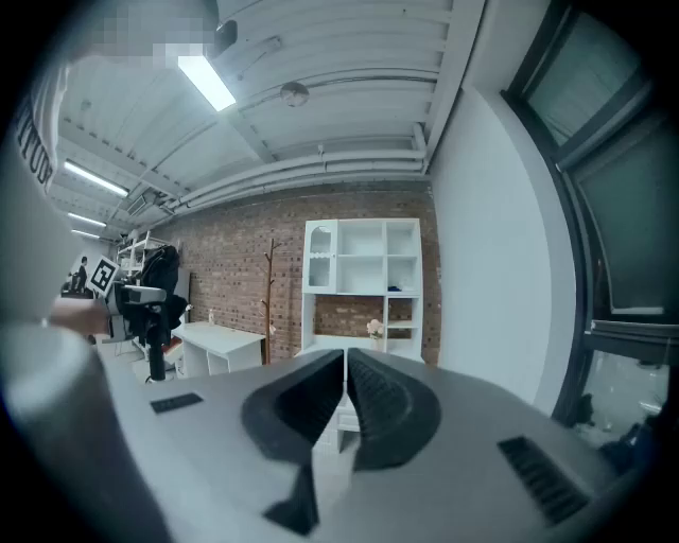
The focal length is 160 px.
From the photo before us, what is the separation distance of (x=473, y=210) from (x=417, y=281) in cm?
69.7

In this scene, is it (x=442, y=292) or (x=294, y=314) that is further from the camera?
(x=294, y=314)

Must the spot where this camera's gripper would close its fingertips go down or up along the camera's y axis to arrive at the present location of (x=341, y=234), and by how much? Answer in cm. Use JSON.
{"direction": "up", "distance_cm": 38.5}

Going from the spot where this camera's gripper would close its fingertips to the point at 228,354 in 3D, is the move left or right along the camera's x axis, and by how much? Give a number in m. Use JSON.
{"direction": "left", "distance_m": 0.982}

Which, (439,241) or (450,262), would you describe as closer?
(450,262)

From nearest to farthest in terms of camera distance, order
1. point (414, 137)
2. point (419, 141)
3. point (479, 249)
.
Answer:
point (479, 249)
point (419, 141)
point (414, 137)

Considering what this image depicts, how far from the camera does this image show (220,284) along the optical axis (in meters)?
1.871

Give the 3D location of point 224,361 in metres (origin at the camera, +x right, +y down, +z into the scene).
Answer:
(-1.134, 0.859, 1.184)

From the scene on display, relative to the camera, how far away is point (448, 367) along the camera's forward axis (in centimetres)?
118.1

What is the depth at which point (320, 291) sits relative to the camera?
1312mm

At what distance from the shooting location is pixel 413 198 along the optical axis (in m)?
1.633

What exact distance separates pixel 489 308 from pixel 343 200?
167.8 centimetres

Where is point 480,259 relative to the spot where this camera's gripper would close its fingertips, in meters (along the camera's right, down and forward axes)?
(0.925, -0.128, 0.789)

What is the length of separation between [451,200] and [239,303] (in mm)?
2586

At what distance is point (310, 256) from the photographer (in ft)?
4.473

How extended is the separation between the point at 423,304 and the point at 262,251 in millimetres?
1906

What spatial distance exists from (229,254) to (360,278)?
5.830 ft

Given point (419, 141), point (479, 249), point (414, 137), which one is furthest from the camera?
point (414, 137)

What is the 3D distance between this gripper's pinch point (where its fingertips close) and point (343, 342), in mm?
1505

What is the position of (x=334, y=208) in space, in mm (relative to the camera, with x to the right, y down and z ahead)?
(-110, -703, 1745)

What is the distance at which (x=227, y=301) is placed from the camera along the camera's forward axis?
1.821 m

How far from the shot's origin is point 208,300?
6.162ft

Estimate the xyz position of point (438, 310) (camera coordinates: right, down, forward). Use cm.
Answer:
(95.2, 40.4, 146.3)

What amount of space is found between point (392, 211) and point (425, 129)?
0.972 meters

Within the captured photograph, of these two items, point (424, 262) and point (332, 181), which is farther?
point (332, 181)

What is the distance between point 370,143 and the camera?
155.4 cm

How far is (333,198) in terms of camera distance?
1.765 m
